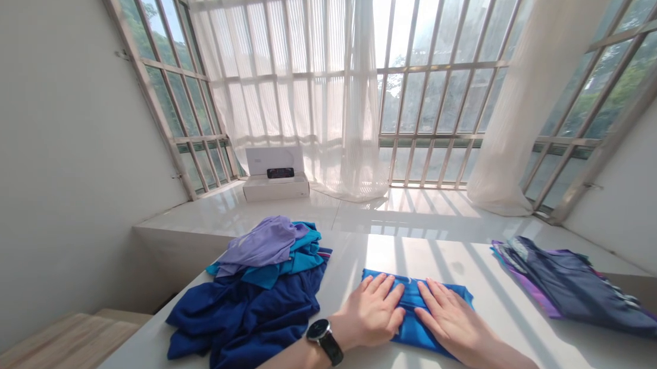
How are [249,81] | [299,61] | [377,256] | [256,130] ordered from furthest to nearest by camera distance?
[256,130] → [249,81] → [299,61] → [377,256]

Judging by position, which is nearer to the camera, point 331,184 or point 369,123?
point 369,123

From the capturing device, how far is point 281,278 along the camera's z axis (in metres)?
0.401

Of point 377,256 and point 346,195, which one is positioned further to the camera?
point 346,195

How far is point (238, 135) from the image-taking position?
3.963ft

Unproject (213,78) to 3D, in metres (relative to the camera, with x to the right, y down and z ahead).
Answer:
(-0.630, -0.773, 1.005)

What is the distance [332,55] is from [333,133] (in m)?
0.477

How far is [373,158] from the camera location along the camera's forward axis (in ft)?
3.485

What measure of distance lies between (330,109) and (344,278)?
3.326ft

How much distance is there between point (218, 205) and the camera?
1.290 m

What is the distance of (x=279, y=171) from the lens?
118.6cm

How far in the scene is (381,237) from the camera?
622 mm

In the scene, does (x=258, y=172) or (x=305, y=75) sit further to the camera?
(x=258, y=172)

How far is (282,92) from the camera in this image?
1.018 meters

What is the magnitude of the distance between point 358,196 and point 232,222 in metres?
1.122

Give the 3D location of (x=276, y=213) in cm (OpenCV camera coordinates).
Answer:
(-46.1, 33.6, 165.4)

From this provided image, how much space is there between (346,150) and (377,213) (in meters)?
0.677

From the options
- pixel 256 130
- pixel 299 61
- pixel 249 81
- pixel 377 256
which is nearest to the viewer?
pixel 377 256

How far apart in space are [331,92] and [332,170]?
55.5 centimetres

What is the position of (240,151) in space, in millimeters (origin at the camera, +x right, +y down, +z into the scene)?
(-597, -295, 1254)

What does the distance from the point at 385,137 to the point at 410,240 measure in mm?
793

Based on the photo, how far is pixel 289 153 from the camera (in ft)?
3.789

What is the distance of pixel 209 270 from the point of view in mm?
475
